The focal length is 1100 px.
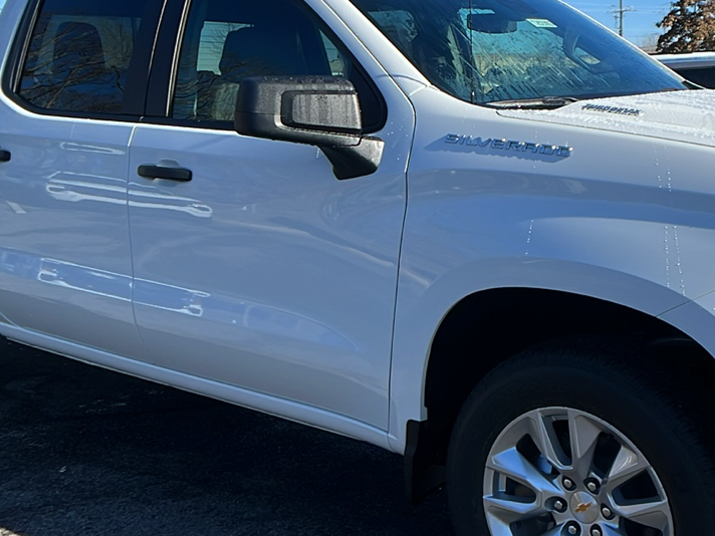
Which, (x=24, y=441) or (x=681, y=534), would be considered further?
(x=24, y=441)

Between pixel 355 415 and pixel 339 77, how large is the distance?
1.02 metres

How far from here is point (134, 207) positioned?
3.91 metres

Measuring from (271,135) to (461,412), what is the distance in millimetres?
936

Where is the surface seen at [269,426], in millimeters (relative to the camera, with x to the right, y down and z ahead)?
(-388, 709, 5004)

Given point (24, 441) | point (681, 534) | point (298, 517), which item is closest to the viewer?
point (681, 534)

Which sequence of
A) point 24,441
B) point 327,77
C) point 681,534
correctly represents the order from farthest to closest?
point 24,441, point 327,77, point 681,534

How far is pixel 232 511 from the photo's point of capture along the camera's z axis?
4056 millimetres

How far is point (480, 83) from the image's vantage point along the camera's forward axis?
10.9 ft

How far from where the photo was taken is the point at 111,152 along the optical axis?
13.1 ft

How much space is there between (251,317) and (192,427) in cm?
160

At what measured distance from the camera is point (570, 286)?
271cm

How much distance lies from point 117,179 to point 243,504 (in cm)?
126

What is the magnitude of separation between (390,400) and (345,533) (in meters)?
0.80

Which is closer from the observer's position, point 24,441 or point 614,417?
point 614,417

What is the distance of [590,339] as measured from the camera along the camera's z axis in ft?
9.15

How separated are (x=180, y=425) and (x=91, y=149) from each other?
1.52 meters

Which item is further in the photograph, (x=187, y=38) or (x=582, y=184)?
(x=187, y=38)

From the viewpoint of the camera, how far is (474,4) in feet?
12.6

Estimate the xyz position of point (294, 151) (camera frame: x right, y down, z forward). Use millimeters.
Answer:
(-188, -357, 3399)

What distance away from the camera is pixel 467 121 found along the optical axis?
3011 millimetres

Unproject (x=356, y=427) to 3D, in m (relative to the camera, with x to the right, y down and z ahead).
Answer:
(0.00, 0.49, 3.39)

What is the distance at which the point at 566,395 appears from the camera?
274cm
